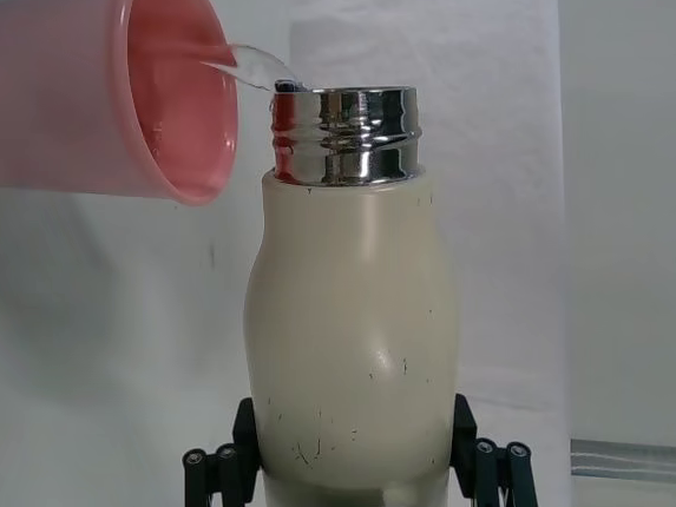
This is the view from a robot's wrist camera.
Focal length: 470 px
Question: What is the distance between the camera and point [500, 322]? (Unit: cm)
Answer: ~50.3 cm.

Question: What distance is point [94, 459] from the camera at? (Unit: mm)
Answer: ~211 mm.

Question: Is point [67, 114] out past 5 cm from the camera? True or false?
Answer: True.

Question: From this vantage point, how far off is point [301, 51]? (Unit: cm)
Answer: ~57.6 cm.

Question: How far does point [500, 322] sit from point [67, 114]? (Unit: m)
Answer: ~0.472 m.

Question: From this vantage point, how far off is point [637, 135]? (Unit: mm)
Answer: ~728 mm.

